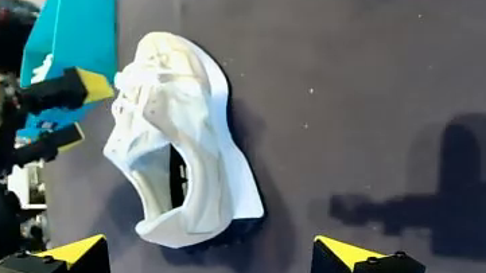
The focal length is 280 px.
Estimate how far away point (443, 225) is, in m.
0.166
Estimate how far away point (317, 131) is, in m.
0.255
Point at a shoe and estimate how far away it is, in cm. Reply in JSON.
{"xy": [181, 151], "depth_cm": 25.5}
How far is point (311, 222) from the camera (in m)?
0.250
